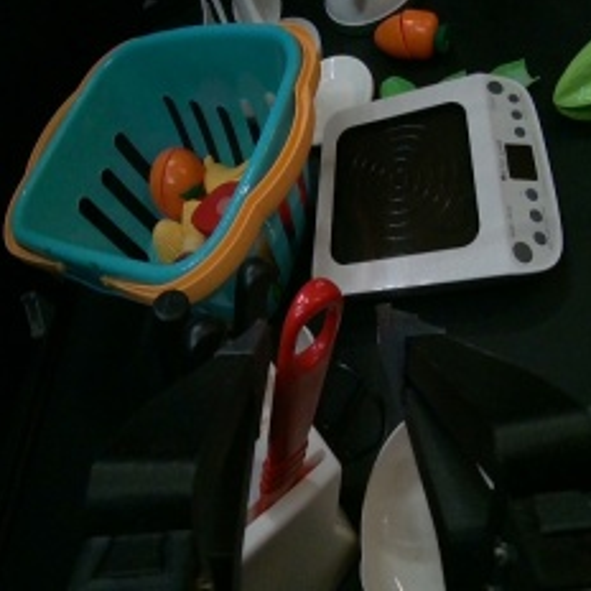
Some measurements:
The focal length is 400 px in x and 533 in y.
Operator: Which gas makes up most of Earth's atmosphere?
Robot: Nitrogen
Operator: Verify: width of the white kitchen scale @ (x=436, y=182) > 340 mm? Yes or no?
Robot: no
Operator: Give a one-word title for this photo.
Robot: Playset
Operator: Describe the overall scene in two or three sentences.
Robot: Two black gripper fingers reach over a dark surface, with a red handle standing in a whitish holder between them. Beyond them are a teal basket with an orange rim holding colourful toy food and a white appliance with a dark panel marked with rings. More toy food and white dishes are scattered toward the back.
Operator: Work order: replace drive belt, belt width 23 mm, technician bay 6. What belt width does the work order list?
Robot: The work order lists a belt width of 23 mm.
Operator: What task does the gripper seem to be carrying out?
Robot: It seems to be reaching for or handling the red-handled utensil in the whitish holder.
